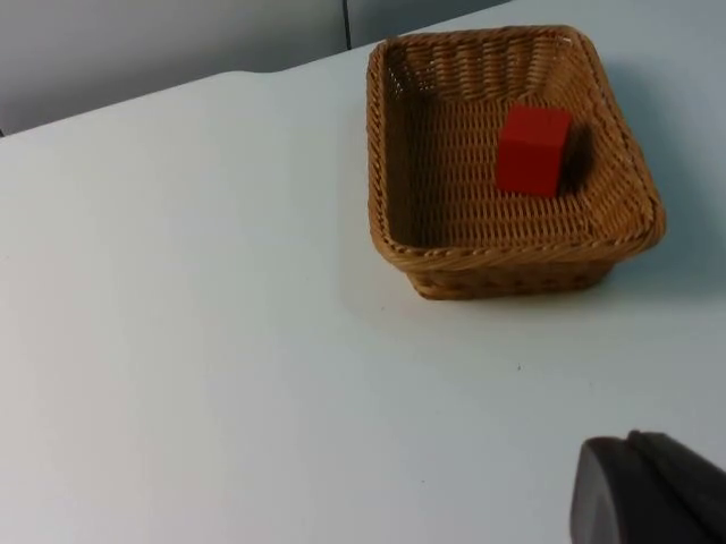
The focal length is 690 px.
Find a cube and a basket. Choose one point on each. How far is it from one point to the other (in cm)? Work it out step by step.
Cube: at (534, 149), depth ≈ 55.5 cm
Basket: at (374, 158), depth ≈ 54.2 cm
Difference in the image plane ≈ 12.8 cm
Depth difference = 55.5 − 54.2 = 1.3 cm
Distance = √(difference in the image plane² + depth difference²) = √(12.8² + 1.3²) = 12.9 cm
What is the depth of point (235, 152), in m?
0.669
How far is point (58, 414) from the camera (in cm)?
48.1
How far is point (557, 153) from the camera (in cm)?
55.2
